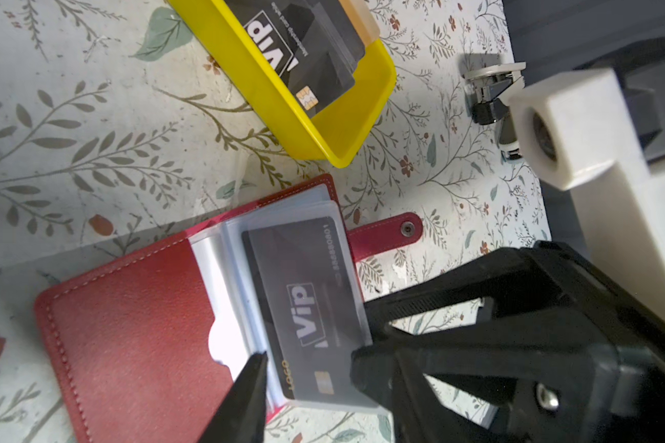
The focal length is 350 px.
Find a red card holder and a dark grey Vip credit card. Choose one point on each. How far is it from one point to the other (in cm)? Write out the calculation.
Red card holder: at (124, 322), depth ≈ 13.8 cm
Dark grey Vip credit card: at (302, 283), depth ≈ 14.2 cm
Difference in the image plane ≈ 7.2 cm
Depth difference = 14.2 − 13.8 = 0.4 cm
Distance = √(difference in the image plane² + depth difference²) = √(7.2² + 0.4²) = 7.2 cm
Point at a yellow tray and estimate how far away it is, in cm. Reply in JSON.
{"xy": [302, 130], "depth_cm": 17.5}
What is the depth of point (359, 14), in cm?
20.2
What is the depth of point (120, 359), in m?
0.135
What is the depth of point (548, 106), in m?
0.099
